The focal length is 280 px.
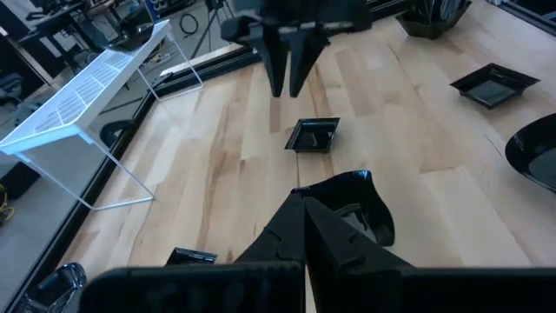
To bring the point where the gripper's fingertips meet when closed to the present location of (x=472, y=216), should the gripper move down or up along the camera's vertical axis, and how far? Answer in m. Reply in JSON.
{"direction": "down", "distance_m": 0.032}

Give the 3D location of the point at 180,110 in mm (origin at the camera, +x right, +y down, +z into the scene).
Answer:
(-219, -105, 613)

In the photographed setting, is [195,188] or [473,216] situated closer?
[473,216]

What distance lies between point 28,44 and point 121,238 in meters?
4.747

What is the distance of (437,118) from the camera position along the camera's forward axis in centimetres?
34.4

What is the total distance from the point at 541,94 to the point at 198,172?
0.448 meters

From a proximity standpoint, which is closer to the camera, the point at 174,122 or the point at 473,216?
the point at 473,216

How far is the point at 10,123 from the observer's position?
3.782 meters

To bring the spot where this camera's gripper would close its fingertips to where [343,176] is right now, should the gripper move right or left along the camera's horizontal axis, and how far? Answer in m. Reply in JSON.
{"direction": "right", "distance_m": 0.054}

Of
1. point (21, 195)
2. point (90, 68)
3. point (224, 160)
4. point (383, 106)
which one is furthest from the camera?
point (21, 195)

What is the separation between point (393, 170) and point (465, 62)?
22.3cm

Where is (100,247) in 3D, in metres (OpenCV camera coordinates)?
(-0.254, 0.124, 0.393)

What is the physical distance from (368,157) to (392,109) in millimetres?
92

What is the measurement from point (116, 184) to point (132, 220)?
0.398 ft

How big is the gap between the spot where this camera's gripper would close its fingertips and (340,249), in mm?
43

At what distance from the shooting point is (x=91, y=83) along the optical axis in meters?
0.442

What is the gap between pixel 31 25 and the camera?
3.471 m

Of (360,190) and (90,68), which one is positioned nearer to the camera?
(360,190)

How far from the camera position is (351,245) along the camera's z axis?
2.67 inches

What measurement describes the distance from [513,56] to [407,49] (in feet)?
0.484

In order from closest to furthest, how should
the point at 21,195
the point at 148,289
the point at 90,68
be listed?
the point at 148,289, the point at 90,68, the point at 21,195

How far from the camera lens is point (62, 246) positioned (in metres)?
0.414

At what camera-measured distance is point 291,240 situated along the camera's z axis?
7.0 cm

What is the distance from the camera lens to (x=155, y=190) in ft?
1.447

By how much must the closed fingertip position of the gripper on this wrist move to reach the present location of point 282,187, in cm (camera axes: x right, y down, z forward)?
(-0.7, 1.6, 24.4)

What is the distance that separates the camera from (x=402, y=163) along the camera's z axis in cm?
31.4

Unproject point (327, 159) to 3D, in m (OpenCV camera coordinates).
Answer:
(0.060, 0.001, 0.360)
